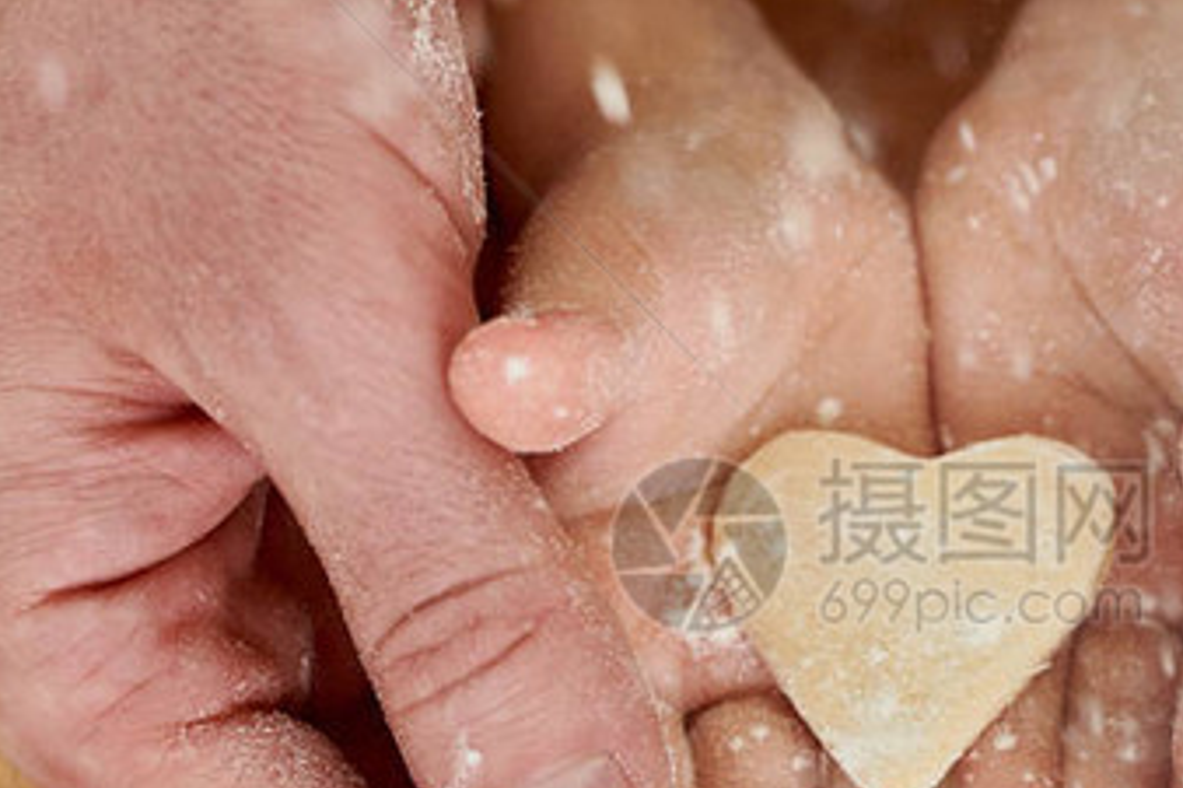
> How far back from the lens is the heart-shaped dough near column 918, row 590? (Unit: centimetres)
about 40.0 cm
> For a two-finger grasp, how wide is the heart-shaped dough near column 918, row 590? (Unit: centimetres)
about 4.2 cm
